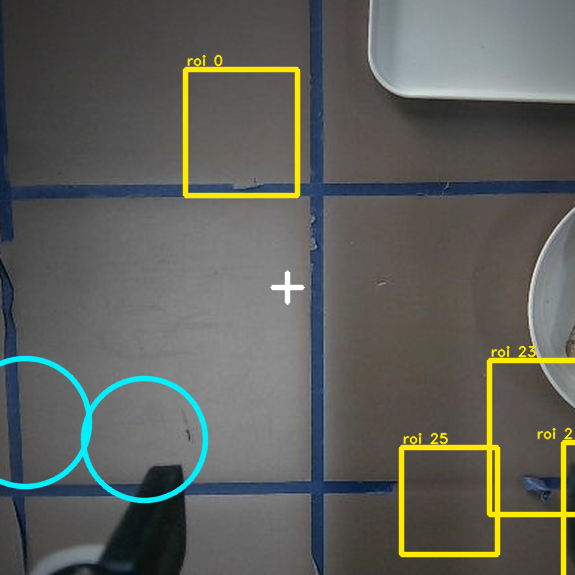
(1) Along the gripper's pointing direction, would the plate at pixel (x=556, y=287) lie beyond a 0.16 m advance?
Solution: yes
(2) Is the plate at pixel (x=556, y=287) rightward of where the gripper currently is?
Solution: yes
